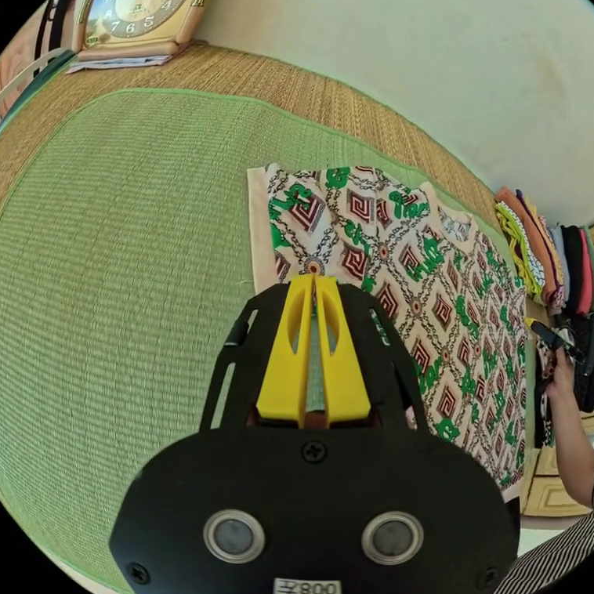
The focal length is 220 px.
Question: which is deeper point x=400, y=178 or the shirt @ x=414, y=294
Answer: point x=400, y=178

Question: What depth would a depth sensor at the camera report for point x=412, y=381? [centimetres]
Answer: about 7.0 centimeters

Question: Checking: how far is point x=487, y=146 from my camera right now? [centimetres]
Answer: about 46.1 centimeters

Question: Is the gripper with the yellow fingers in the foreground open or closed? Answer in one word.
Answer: Closed

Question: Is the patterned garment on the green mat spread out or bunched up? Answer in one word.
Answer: Spread

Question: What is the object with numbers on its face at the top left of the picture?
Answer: It is a clock with a gold-coloured frame.

